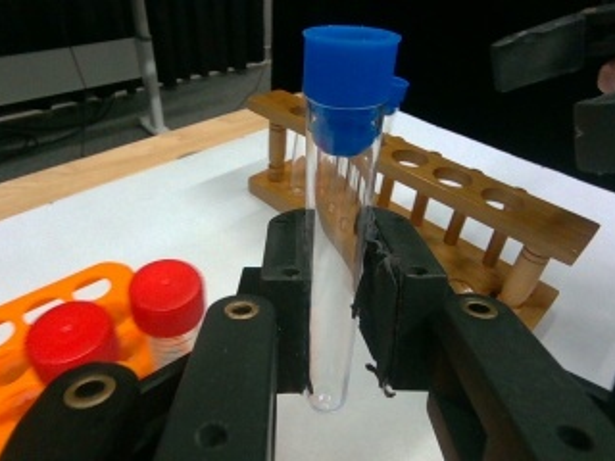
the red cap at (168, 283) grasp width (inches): 0.7
